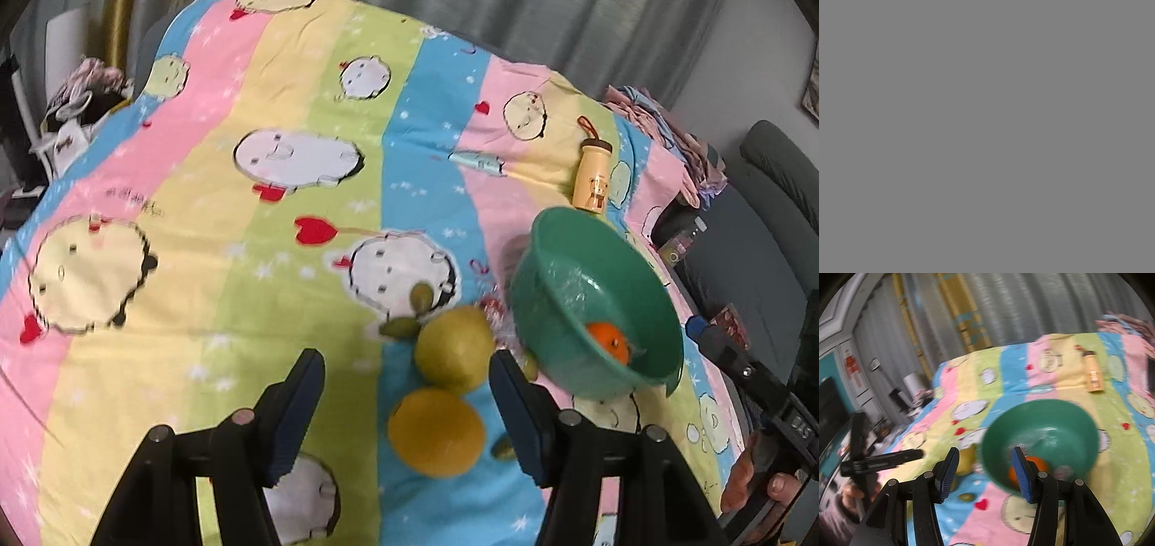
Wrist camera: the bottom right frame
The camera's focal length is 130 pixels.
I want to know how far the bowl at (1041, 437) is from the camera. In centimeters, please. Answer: 27.0 centimeters.
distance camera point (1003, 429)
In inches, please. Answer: 10.9 inches.
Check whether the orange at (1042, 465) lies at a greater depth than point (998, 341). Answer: No.
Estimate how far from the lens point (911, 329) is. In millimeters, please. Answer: 921 millimeters.
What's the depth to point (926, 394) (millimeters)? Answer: 871 millimeters.
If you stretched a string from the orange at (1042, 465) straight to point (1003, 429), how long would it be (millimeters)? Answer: 121 millimeters.
